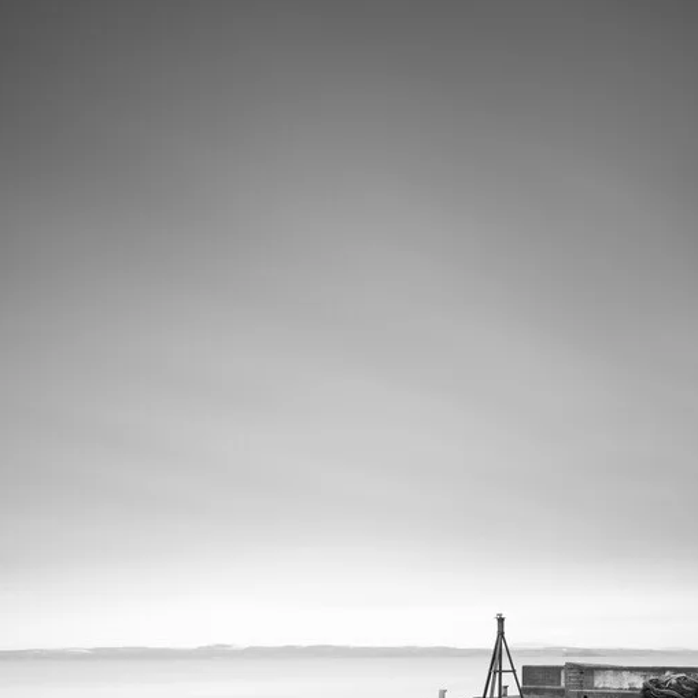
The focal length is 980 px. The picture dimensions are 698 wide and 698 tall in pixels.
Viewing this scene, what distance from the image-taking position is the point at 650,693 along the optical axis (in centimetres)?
2221

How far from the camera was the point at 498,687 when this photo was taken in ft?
80.5

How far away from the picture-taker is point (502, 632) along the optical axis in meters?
25.8

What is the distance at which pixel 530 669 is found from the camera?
96.3 ft

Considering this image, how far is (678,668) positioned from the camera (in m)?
25.6
